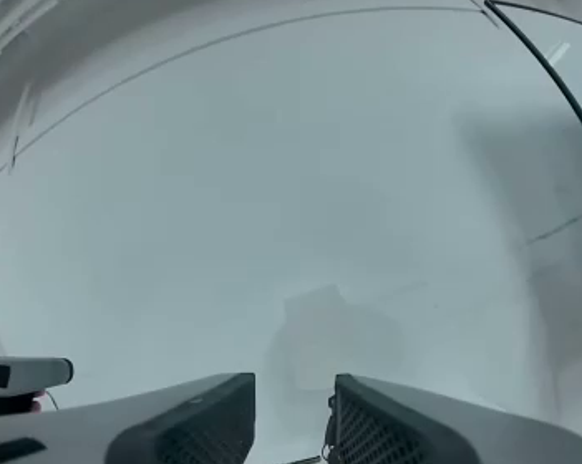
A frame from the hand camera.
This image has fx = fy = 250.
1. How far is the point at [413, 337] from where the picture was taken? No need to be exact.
about 55 centimetres
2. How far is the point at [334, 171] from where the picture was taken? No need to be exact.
about 69 centimetres
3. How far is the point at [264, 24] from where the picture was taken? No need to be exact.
about 91 centimetres
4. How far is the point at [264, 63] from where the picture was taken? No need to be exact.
about 84 centimetres
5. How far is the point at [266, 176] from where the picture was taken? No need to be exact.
about 70 centimetres
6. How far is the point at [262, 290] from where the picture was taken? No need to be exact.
about 62 centimetres
